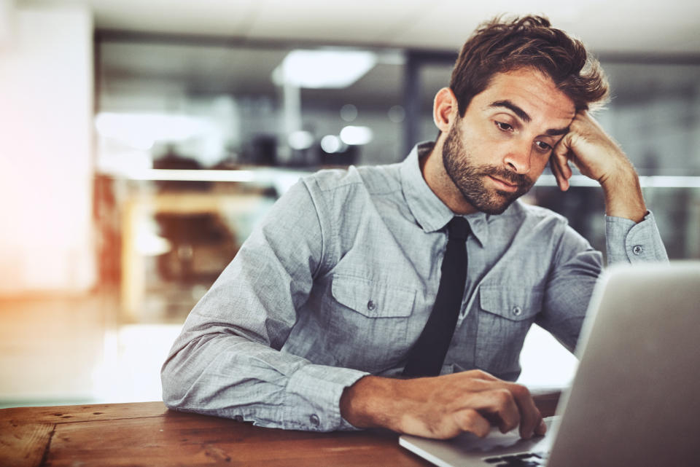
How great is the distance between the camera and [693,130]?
679 cm

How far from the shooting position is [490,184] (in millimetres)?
1262

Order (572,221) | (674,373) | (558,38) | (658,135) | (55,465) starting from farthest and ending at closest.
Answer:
1. (658,135)
2. (572,221)
3. (558,38)
4. (55,465)
5. (674,373)

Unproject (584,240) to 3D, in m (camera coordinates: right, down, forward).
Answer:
(0.57, 0.02, 1.46)

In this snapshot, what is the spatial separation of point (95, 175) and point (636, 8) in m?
3.81

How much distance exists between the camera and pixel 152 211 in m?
4.51

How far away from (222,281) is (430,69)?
5.41 meters

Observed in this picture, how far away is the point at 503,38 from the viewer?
4.33ft

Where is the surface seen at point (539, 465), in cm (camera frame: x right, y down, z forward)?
(22, 26, 67)

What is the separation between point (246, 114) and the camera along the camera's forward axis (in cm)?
670

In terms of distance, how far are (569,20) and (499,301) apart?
11.1 ft

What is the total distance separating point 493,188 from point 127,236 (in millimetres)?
3731

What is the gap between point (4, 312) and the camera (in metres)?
3.94

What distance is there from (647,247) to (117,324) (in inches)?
152

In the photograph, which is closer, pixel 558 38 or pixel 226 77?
pixel 558 38

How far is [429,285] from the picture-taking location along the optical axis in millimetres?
1258

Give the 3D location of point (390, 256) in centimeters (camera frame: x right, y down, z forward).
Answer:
(8, 5, 125)

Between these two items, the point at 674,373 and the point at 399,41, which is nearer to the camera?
the point at 674,373

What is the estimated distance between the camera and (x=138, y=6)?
3.79 meters

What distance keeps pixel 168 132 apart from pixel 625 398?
5797 mm

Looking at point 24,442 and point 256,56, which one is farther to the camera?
point 256,56

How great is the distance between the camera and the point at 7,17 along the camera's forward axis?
3.63 meters

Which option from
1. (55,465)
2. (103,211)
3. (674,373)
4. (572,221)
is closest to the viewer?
(674,373)
